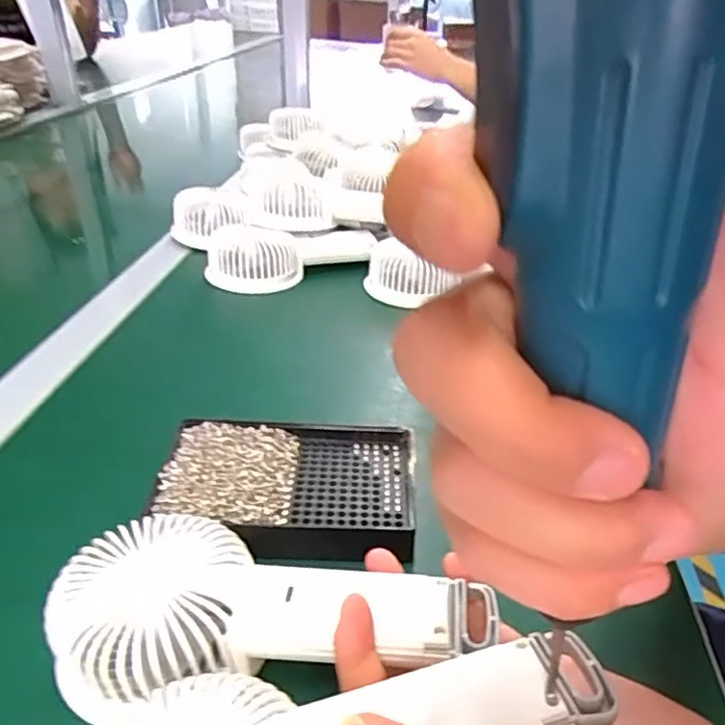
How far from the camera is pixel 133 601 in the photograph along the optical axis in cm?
24.3

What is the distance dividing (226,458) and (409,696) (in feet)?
0.60

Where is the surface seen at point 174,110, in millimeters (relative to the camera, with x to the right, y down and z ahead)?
(-459, -607, 1680)

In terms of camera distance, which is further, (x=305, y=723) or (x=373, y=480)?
(x=373, y=480)

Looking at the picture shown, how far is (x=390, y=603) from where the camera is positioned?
238mm

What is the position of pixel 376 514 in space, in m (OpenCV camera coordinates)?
(0.008, 0.083, 0.319)

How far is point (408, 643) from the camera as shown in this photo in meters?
0.22

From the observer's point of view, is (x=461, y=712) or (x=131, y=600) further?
(x=131, y=600)

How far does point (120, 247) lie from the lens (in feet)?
6.18

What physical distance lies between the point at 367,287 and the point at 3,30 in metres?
1.48

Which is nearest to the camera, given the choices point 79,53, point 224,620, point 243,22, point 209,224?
point 224,620

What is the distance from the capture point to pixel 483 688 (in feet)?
0.62

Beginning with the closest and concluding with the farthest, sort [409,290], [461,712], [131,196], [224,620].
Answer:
1. [461,712]
2. [224,620]
3. [409,290]
4. [131,196]

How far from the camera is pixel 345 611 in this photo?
21.3cm

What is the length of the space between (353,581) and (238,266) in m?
0.40

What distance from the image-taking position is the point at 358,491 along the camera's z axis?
1.103 ft

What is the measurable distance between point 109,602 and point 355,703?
0.366 feet

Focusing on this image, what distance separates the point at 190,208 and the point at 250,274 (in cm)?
14.6

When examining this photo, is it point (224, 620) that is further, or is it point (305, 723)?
point (224, 620)

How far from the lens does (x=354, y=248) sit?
0.63 m

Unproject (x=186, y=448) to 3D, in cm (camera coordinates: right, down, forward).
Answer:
(-9.8, 5.1, 34.7)

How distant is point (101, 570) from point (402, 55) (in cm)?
123.0

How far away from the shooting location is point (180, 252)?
2.185ft
